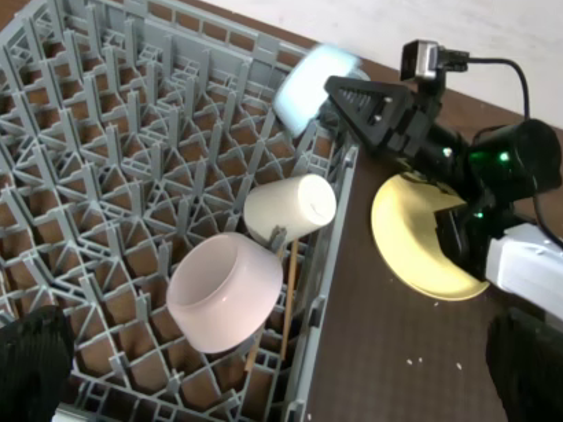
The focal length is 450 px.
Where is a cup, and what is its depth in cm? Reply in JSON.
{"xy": [224, 286], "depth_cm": 39.5}
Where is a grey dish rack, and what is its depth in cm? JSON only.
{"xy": [84, 158], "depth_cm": 55.1}
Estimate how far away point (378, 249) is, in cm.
58.3
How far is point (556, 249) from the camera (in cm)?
40.5
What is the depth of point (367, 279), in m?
0.558
